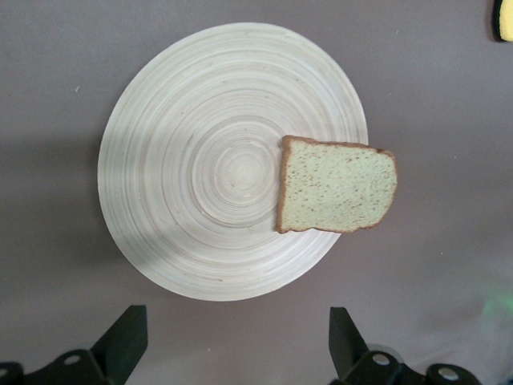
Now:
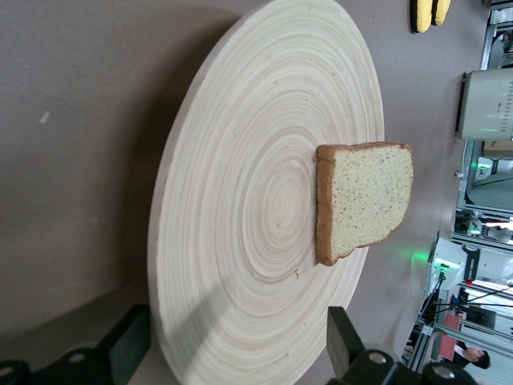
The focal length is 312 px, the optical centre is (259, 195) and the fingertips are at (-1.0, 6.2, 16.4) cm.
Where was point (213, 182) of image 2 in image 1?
[160, 137]
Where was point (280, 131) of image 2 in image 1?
[237, 117]
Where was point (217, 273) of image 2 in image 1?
[161, 195]
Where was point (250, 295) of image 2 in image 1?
[194, 223]
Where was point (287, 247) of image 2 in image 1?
[242, 205]
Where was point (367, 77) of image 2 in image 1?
[340, 84]
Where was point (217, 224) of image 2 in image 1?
[165, 164]
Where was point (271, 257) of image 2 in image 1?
[222, 206]
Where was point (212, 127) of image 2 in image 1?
[154, 103]
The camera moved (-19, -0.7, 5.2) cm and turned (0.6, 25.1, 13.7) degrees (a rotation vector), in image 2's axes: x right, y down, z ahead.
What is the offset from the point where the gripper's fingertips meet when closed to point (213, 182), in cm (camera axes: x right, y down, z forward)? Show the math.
Match in image 1: (160, 137)
Lens distortion: small
Without the rotation = (160, 137) rotated by (-0.6, -25.1, -13.7) degrees = (-43, 176)
Shift in x = -43 - 213 = -256 px
Pixels from centre = -43 - 259 = -302 px
Depth = (focal length * move right - pixels from centre * move ahead) / shift = (312 * (-19) - (-302) * 5.2) / (-256) = (-5928 - (-1570.4)) / (-256) = -4357.6 / (-256) = 17.0 cm
Right of the camera = (x - centre x) * depth / focal length = (213 - 259) * 17.0 / 312 = -2.5 cm
Down from the camera = (y - centre y) * depth / focal length = (182 - 195) * 17.0 / 312 = -0.7 cm
From the fingertips = (right, down, depth) - fingertips = (-2.5, -0.7, 17.0) - (-1.0, 6.2, 16.4) = (-1.5, -6.9, 0.6) cm
Between the fingers? no
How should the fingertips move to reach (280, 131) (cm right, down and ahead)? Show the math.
Match in image 1: (237, 117)
Lens distortion: small
Without the rotation = (237, 117) rotated by (-0.6, -25.1, -13.7) degrees = (65, 135)
Shift in x = 65 - 280 = -215 px
Pixels from centre = 65 - 259 = -194 px
Depth = (focal length * move right - pixels from centre * move ahead) / shift = (312 * (-19) - (-194) * 5.2) / (-215) = (-5928 - (-1008.8)) / (-215) = -4919.2 / (-215) = 22.9 cm
Right of the camera = (x - centre x) * depth / focal length = (280 - 259) * 22.9 / 312 = 1.5 cm
Down from the camera = (y - centre y) * depth / focal length = (131 - 195) * 22.9 / 312 = -4.7 cm
From the fingertips = (right, down, depth) - fingertips = (1.5, -4.7, 22.9) - (-1.0, 6.2, 16.4) = (2.5, -10.9, 6.5) cm
Between the fingers? no
